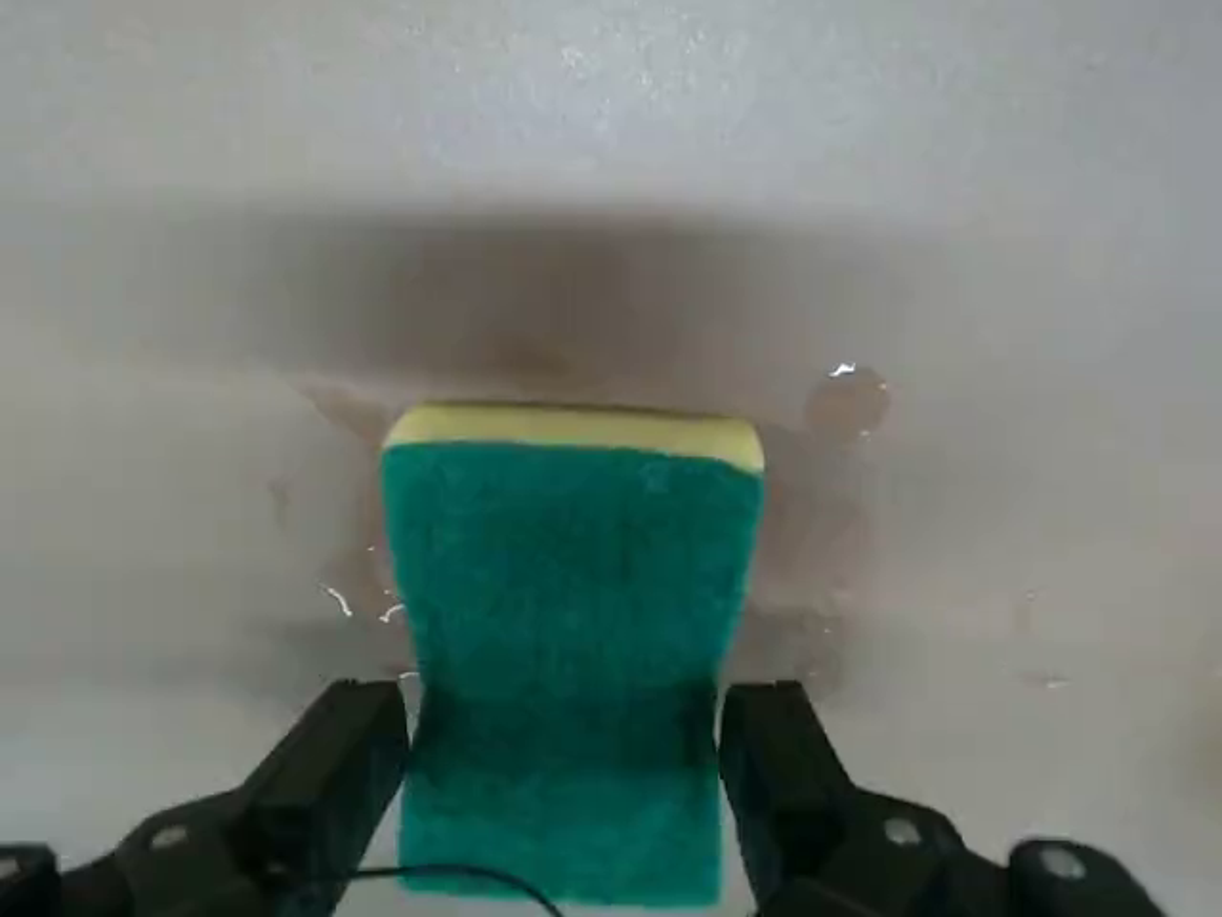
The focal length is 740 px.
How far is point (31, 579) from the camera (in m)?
0.162
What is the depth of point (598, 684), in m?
0.135
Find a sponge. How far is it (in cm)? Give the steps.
Pixel: (569, 545)
Endpoints: (417, 647), (720, 662)
Size in the image = sqrt((720 - 417)**2 + (662 - 647)**2) = 303 px
Actual size ~ 5.5 cm
Distance = focal length * actual size / size in the image = 740 * 5.5 / 303 = 13.4 cm
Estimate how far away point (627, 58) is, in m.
0.126
